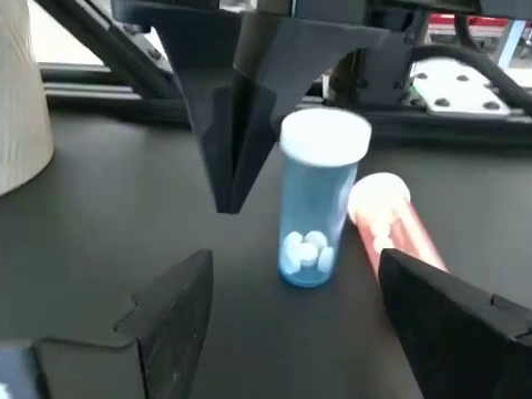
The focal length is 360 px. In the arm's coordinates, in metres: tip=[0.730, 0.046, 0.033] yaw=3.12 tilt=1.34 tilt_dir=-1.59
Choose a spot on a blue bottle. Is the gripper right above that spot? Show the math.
Blue bottle: at (314, 200)
Spot straight below the gripper: (291, 320)
Gap right in the picture ≈ 0.007 m
Gap up in the picture ≈ 0.016 m
Picture right, in the arm's axes = (cos(yaw), sin(yaw)) = (cos(3.12), sin(3.12)) = (-1.000, 0.022)
Picture up, in the arm's axes = (-sin(yaw), cos(yaw)) = (-0.022, -1.000)
Move = gap right × picture right + gap up × picture up = 0.007 × (-1.000, 0.022) + 0.016 × (-0.022, -1.000) = (-0.007, -0.016) m
Target = tip + move = (0.730, 0.046) + (-0.007, -0.016) = (0.723, 0.030) m
Distance to move = √((-0.007)² + (-0.016)²) = 0.017 m
Lined up (within 0.02 m)? 0.017 < 0.02, so yes
